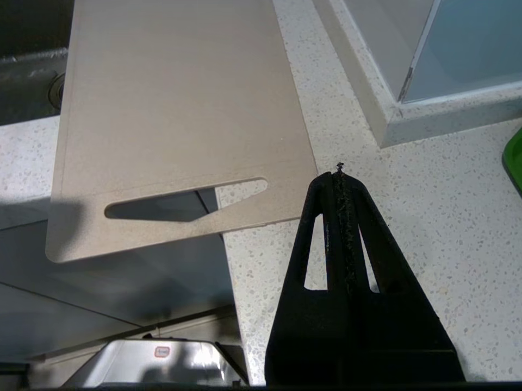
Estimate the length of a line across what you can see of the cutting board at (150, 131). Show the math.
Real size ≈ 24.7 cm
Edge pixels: (59, 131), (305, 131)
Size in the image = 305 − 59 = 246 px
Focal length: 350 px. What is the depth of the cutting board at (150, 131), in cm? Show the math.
Depth = focal length × real size / size in the image = 350 × 24.7 / 246 = 35.1 cm
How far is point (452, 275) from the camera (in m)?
0.280
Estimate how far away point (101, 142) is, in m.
0.341
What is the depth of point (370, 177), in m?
0.325
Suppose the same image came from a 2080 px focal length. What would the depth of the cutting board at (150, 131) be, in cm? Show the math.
Depth = focal length × real size / size in the image = 2080 × 24.7 / 246 = 208.8 cm
